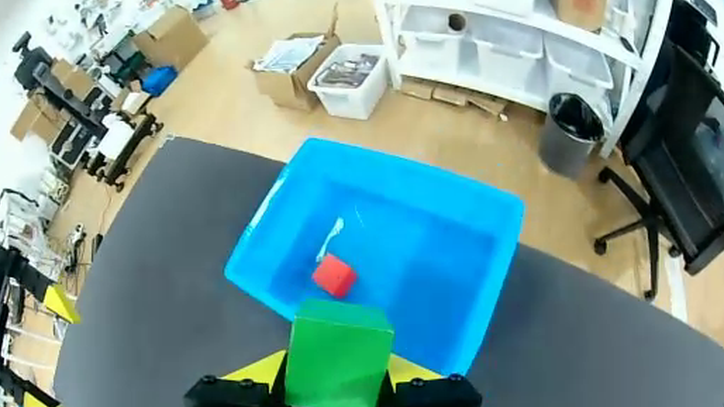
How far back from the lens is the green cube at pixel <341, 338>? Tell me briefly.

The green cube at pixel <341, 338> appears at a camera distance of 9.5 cm.

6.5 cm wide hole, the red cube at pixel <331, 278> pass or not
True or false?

true

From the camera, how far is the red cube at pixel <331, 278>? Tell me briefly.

The camera sees the red cube at pixel <331, 278> at a depth of 27.5 cm.

